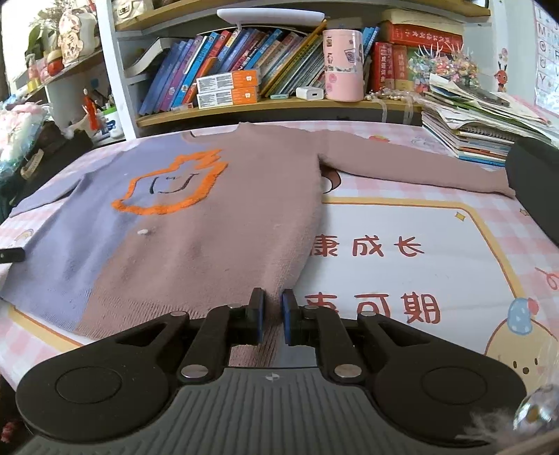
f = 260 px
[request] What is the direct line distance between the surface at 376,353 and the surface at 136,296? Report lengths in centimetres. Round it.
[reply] 16
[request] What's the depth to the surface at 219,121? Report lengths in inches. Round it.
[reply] 24
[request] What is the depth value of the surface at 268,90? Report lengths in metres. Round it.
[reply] 0.57
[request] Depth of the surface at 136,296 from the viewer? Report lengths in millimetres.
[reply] 160
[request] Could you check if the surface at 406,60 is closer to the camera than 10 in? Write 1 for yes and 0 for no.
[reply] 0
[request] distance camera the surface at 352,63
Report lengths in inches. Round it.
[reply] 17
